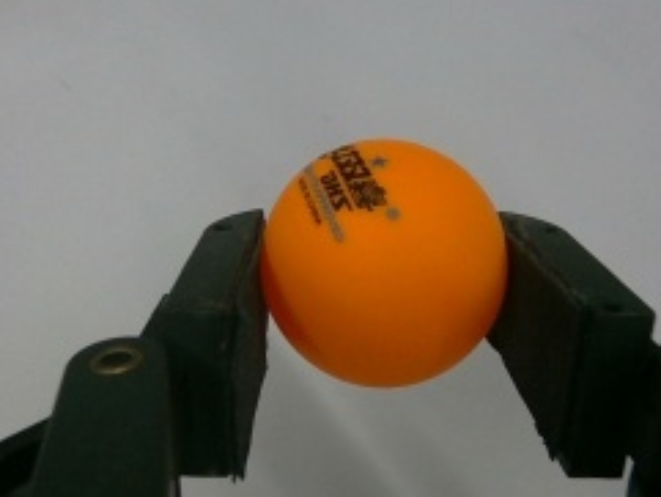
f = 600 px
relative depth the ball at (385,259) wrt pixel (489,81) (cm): -14.6
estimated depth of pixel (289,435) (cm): 16.3
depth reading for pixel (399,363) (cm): 7.6
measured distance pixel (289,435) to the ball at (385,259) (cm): 10.7
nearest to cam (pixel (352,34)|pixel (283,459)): pixel (283,459)
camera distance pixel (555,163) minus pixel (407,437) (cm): 3.8
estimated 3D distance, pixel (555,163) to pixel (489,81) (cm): 3.9
